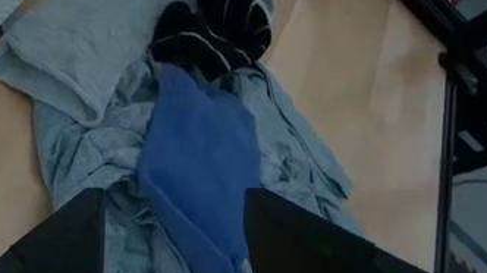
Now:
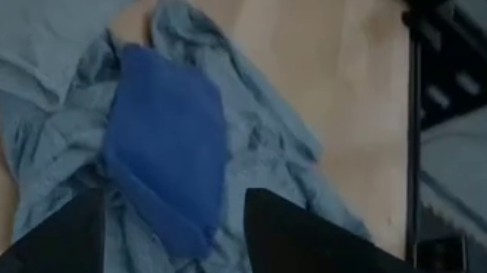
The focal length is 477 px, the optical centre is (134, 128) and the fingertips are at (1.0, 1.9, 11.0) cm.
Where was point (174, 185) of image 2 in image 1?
[204, 210]
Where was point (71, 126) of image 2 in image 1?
[108, 143]
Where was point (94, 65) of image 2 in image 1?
[133, 85]
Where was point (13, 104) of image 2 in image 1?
[52, 117]
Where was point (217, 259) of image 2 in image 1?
out of view
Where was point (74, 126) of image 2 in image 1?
[110, 144]
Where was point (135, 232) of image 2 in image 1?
[163, 253]
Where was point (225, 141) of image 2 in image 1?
[256, 170]
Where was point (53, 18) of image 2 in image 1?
[97, 37]
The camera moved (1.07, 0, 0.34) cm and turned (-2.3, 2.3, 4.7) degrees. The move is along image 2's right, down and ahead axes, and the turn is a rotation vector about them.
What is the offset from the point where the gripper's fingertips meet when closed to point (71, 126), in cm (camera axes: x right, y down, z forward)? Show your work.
Same point in image 1: (108, 143)
Lens distortion: small
Corrected for the turn = (108, 143) rotated by (2.3, -2.3, -4.7) degrees = (89, 127)
Shift in x = 89 − 71 = 18 px
Pixels from centre = 89 − 134 = -45 px
Depth = (focal length × move right − pixels from centre × move ahead) ÷ shift = (477 × 1.07 − (-45) × 0.34) ÷ 18 = (510.39 − (-15.3)) ÷ 18 = 525.69 ÷ 18 = 29.2 cm
Right of the camera = (x − centre x) × depth ÷ focal length = (71 − 134) × 29.2 ÷ 477 = -3.9 cm
Down from the camera = (y − centre y) × depth ÷ focal length = (126 − 128) × 29.2 ÷ 477 = -0.1 cm
From the fingertips = (right, down, depth) − fingertips = (-3.9, -0.1, 29.2) − (1.0, 1.9, 11.0) = (-4.9, -2.0, 18.2) cm
Between the fingers? no
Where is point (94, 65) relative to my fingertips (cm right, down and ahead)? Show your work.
Same point in image 1: (133, 85)
Lens distortion: small, but the point shifts too little to triangulate reliably
Estimated depth ≈ 34.0 cm
Right of the camera = (x − centre x) × depth ÷ focal length = (94 − 134) × 34.0 ÷ 477 = -2.9 cm
Down from the camera = (y − centre y) × depth ÷ focal length = (65 − 128) × 34.0 ÷ 477 = -4.5 cm
From the fingertips = (right, down, depth) − fingertips = (-2.9, -4.5, 34.0) − (1.0, 1.9, 11.0) = (-3.9, -6.4, 23.0) cm
Between the fingers? no
